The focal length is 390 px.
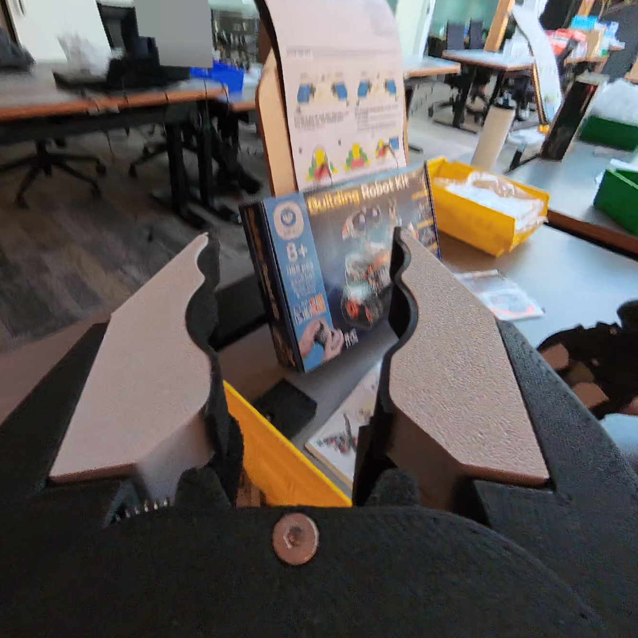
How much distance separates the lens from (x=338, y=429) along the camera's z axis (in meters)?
0.491

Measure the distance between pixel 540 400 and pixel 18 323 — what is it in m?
1.834

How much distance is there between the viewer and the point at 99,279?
1.705 meters

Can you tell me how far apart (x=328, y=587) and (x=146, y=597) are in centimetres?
2.1

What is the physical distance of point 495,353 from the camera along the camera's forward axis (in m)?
0.085

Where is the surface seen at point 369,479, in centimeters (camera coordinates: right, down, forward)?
(5.2, 16.1, 43.2)

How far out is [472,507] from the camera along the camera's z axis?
2.55 inches

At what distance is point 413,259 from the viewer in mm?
113

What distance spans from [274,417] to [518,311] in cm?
48.9

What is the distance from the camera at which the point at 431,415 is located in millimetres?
73

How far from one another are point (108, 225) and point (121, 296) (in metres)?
0.644

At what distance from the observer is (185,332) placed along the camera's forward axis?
0.089 metres

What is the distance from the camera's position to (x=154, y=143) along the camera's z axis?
2710 millimetres

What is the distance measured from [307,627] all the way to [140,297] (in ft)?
0.256

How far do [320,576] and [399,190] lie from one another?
582 mm

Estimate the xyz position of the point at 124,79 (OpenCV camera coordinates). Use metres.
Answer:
(-0.731, -0.903, 1.323)

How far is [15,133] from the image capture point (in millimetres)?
1185

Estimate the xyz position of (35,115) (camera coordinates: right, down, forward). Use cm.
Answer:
(-92.8, -67.0, 116.2)
